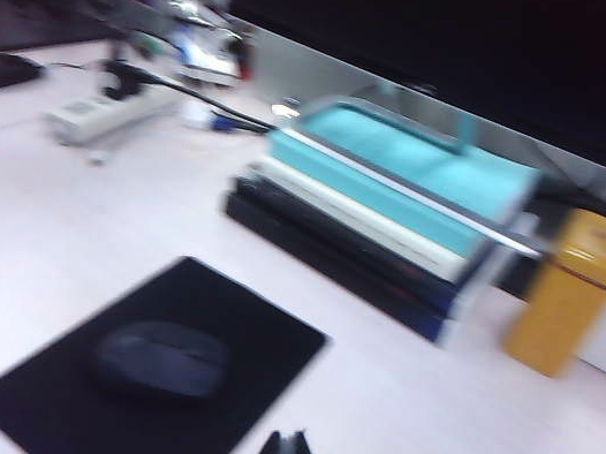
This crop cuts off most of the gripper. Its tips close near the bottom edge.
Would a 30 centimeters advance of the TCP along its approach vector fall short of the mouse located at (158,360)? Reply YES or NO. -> NO
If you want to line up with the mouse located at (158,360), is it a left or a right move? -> left
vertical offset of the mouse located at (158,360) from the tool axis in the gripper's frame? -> 20.7 centimeters down
